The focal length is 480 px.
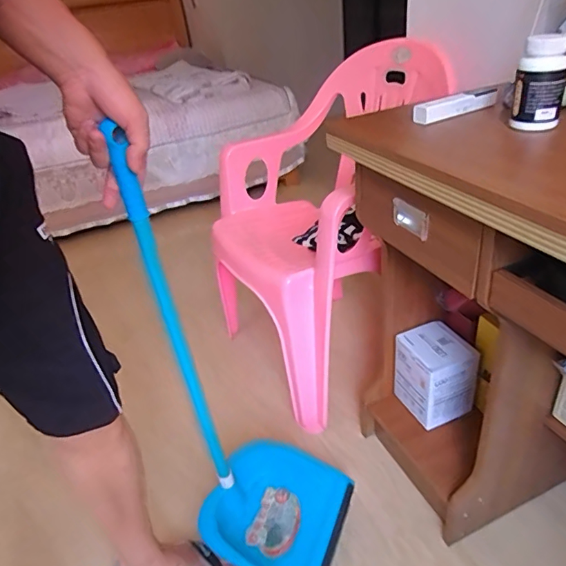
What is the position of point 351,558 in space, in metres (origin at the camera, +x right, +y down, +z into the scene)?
(0.132, 0.531, 0.915)

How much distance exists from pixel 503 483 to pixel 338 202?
612 mm

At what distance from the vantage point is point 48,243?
59.9 cm

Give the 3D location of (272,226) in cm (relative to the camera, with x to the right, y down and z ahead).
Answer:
(-2.8, -15.6, 130.7)

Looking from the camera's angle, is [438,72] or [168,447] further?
[168,447]

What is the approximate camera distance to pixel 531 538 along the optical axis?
0.904m

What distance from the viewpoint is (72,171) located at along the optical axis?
6.964 ft

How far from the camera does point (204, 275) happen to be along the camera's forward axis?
2.039 m

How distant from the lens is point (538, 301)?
53.6 cm

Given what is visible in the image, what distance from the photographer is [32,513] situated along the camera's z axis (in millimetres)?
1013

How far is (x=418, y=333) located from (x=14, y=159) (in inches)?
31.37

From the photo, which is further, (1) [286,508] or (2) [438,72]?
(2) [438,72]

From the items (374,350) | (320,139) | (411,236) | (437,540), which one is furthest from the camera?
(320,139)

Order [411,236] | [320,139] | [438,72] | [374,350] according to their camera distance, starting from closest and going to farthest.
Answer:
[411,236] < [438,72] < [374,350] < [320,139]

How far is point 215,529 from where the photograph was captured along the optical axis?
0.856 m

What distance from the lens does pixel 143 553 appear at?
32.85 inches

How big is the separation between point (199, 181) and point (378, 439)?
1.592 meters

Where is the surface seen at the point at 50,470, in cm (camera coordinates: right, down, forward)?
(-54.0, 43.4, 110.1)

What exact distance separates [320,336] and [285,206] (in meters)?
0.466

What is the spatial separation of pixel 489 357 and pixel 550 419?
0.539 ft

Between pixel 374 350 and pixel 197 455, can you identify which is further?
pixel 374 350

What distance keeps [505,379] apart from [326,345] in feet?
1.449

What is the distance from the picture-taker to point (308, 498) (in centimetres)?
94.8
